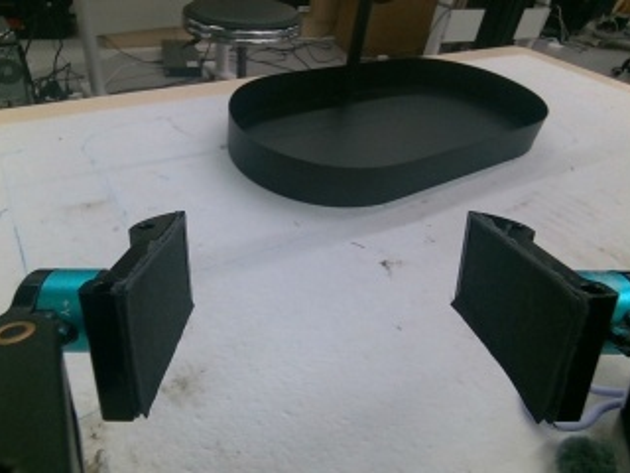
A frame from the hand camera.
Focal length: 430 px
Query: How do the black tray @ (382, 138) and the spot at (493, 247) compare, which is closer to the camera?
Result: the spot at (493, 247)
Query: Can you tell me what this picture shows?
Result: An open robot gripper with two dark flat fingers faces a black oval tray on a scuffed white tabletop, with a cluttered room behind it.
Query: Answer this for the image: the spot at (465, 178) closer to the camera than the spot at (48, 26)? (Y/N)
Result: Y
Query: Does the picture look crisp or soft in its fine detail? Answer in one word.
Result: Soft
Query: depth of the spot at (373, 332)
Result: 20.6 cm
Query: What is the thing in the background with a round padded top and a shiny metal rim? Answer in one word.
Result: Stool
